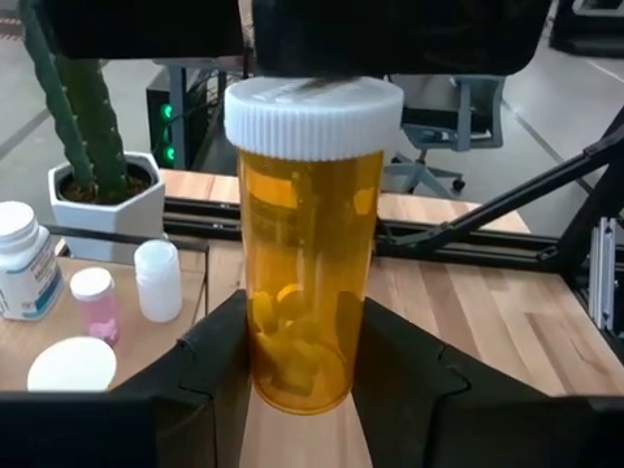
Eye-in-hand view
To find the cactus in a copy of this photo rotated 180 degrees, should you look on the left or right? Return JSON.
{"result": "right"}
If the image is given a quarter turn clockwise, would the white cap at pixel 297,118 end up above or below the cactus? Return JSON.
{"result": "below"}
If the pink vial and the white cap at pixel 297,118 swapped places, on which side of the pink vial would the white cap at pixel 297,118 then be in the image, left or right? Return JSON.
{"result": "left"}
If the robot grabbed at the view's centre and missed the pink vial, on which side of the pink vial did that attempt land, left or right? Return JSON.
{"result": "right"}
